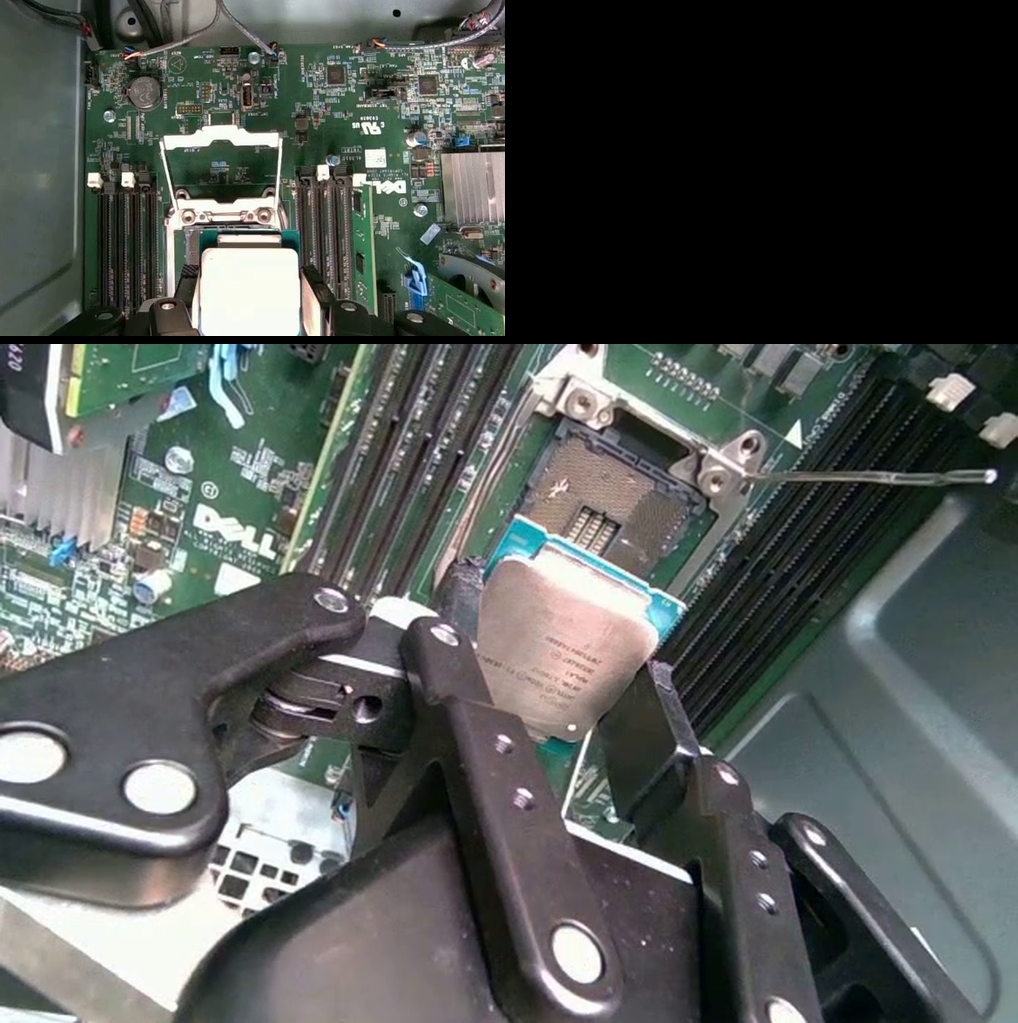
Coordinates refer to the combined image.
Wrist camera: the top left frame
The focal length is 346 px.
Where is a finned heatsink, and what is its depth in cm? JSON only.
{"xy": [474, 183], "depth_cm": 20.2}
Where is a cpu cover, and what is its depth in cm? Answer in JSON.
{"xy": [222, 132], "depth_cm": 16.7}
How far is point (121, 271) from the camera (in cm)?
21.3
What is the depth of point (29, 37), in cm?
16.9
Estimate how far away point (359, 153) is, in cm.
21.7
